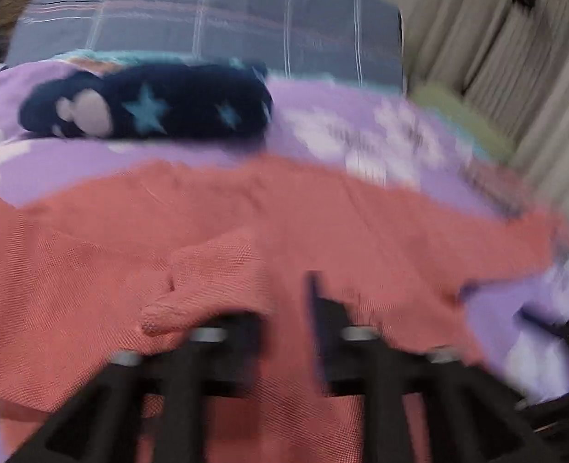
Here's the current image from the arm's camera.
pixel (x=61, y=164) observed depth:
8.6 inches.
range delta the sweater at (x=357, y=223) minus pixel (x=118, y=322):
5.2 inches.
camera depth of pixel (x=122, y=251):
7.0 inches.
depth reading for pixel (x=46, y=270):
5.6 inches.
distance camera to pixel (x=72, y=234):
6.6 inches.
the sweater at (x=357, y=223) to pixel (x=300, y=408) straight line:
7.3 inches.
